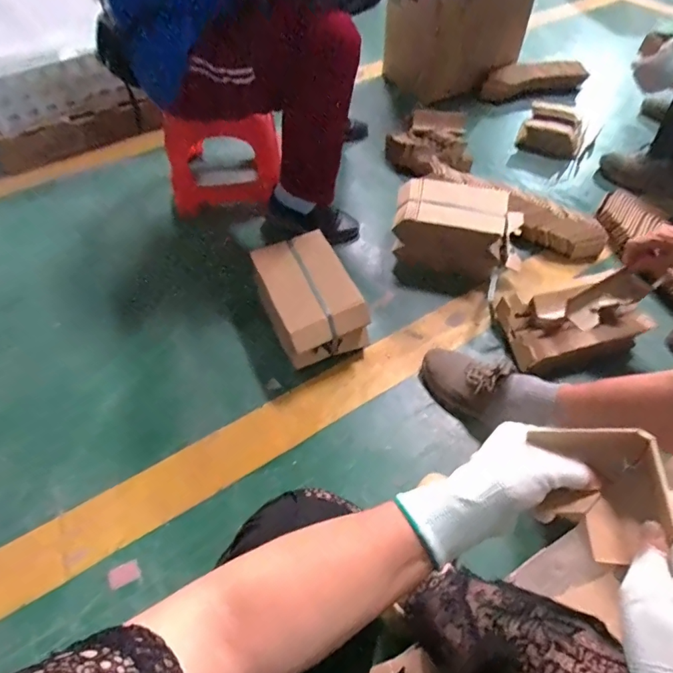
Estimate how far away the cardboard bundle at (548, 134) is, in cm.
136.5
